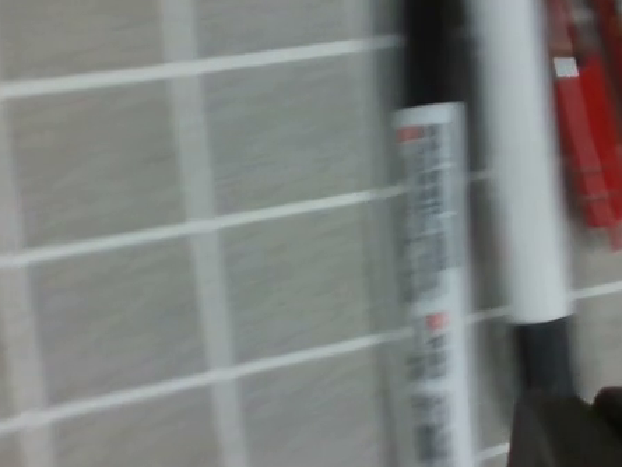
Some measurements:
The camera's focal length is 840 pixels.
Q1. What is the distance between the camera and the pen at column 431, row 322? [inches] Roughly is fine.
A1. Roughly 9 in from the viewpoint.

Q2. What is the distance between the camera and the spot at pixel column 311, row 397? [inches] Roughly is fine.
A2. Roughly 9 in from the viewpoint.

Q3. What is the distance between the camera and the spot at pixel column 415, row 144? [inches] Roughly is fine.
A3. Roughly 9 in from the viewpoint.

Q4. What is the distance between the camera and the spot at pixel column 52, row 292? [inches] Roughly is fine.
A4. Roughly 8 in from the viewpoint.

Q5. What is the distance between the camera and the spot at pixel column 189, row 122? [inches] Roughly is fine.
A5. Roughly 9 in from the viewpoint.

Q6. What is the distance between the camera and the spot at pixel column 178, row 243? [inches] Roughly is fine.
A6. Roughly 8 in from the viewpoint.

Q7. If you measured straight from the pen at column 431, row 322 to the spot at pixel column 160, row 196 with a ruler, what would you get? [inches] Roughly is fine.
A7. I get 3 in.

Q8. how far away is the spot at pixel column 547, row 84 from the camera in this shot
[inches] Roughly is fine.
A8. Maybe 9 in.

